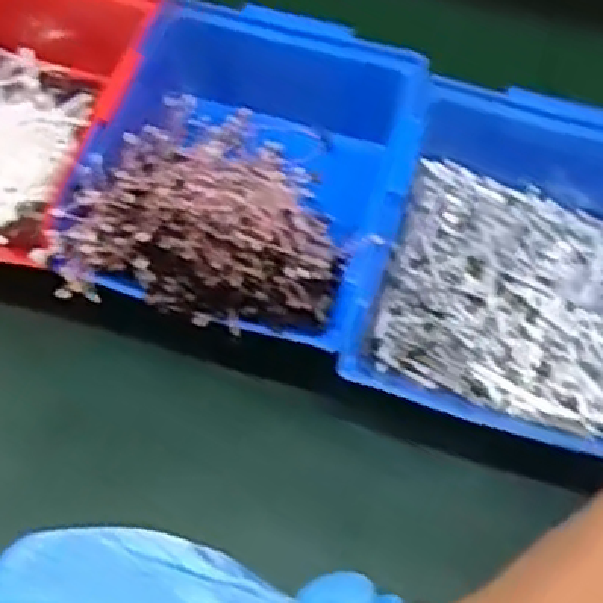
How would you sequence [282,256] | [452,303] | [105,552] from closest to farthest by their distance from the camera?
[105,552]
[282,256]
[452,303]

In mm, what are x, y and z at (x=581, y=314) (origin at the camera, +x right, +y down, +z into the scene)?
(118, 5, 426)

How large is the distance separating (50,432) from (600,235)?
0.260m

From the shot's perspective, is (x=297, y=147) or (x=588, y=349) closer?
(x=588, y=349)

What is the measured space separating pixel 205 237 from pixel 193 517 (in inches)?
5.19

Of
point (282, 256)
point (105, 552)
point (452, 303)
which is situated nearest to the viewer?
point (105, 552)

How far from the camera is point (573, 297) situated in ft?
1.414

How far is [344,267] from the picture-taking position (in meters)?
0.389

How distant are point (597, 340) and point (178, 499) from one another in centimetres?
19.1

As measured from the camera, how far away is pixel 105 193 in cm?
38.6

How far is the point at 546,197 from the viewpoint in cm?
46.4

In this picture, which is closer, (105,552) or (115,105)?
(105,552)

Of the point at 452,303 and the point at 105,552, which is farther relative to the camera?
the point at 452,303

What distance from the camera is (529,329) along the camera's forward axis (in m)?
0.424

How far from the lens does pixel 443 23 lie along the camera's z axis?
4.373ft

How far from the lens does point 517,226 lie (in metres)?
0.453

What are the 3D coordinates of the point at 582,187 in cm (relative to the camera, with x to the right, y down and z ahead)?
(13.2, -5.4, 47.3)

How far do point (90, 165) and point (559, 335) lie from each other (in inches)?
8.03

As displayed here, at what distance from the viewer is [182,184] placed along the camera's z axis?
0.403 metres

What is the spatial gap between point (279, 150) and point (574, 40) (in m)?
1.023

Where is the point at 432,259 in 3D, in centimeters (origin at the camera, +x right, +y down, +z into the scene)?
(5.7, -1.8, 44.0)

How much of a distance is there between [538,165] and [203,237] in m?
0.176

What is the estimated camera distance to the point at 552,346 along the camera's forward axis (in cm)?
42.0
